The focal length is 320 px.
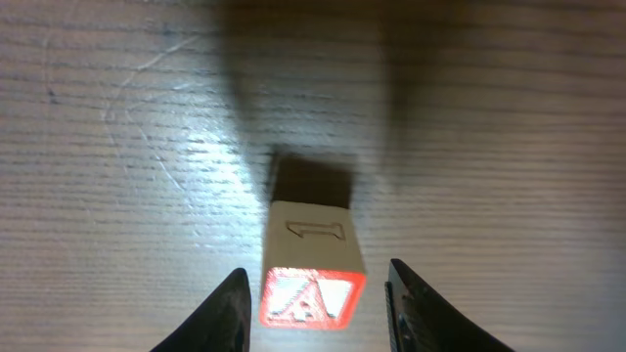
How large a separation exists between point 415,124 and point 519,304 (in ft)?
0.412

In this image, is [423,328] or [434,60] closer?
[423,328]

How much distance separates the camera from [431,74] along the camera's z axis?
9.2 centimetres

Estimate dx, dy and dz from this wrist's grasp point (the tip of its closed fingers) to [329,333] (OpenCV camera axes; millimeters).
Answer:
(10, 47, 68)

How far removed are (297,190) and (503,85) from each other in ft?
0.237

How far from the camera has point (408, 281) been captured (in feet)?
0.257

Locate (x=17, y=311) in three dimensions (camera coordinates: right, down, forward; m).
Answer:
(-0.126, 0.059, 0.136)

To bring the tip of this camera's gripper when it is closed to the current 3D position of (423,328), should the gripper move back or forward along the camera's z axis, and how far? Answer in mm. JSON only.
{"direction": "back", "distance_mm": 28}

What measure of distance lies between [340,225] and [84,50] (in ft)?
0.292

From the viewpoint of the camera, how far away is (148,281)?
0.430 ft

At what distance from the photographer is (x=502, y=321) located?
168 mm

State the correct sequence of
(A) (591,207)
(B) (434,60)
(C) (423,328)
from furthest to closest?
1. (A) (591,207)
2. (B) (434,60)
3. (C) (423,328)

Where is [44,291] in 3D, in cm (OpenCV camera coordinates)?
(-11.0, 4.9, 13.0)

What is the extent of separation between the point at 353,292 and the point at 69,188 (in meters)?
0.098

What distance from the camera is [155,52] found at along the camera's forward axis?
0.083m

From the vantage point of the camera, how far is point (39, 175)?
100 mm

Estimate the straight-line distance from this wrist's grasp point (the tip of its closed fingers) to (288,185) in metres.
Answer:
0.035

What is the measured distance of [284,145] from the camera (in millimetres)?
101

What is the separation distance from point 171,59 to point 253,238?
0.069 metres

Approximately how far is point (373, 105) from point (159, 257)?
3.89 inches

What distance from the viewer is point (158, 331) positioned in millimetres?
152

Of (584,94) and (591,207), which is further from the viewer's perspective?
(591,207)

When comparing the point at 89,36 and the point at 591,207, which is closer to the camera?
the point at 89,36

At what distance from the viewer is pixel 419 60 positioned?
8.9 cm

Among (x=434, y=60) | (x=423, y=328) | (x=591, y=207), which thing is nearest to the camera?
(x=423, y=328)

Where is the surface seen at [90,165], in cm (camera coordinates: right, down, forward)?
(-7.0, -0.3, 10.0)

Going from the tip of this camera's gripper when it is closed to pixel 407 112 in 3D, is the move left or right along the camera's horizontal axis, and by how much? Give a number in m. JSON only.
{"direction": "right", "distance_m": 0.030}
